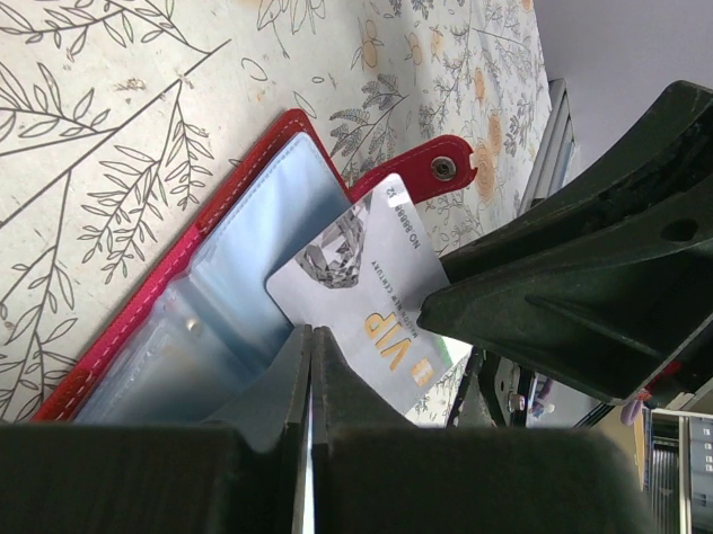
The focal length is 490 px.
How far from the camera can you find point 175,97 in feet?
0.39

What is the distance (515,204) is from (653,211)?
0.23m

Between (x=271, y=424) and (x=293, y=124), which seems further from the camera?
(x=293, y=124)

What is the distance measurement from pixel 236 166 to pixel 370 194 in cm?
4.1

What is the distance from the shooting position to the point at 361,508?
0.099ft

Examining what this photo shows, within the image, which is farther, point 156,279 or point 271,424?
point 156,279

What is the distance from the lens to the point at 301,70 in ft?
0.54

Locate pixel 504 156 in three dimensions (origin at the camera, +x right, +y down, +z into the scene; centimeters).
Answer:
(10.7, -8.1, 36.2)

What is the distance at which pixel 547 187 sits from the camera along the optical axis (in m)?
0.47

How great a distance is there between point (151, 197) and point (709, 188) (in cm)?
15.7

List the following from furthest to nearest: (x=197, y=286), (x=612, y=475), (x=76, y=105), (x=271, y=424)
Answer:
(x=197, y=286)
(x=76, y=105)
(x=271, y=424)
(x=612, y=475)

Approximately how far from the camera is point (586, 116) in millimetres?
588

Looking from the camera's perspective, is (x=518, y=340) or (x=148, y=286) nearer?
(x=148, y=286)

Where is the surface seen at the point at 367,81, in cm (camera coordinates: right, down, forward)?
(0.4, -7.6, 20.0)

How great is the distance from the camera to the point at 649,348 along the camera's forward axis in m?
0.17

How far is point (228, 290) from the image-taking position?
127 mm

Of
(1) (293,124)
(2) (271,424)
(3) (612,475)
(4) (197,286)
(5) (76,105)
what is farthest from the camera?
(1) (293,124)

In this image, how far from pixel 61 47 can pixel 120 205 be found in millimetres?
34

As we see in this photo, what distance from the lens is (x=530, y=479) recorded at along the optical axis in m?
0.03

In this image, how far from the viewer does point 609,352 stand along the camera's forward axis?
0.18 metres

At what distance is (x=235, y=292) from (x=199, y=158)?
3.7 cm

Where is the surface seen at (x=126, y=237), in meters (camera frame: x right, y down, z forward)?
(-0.053, -0.007, 0.107)

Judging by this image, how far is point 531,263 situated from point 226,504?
147 mm
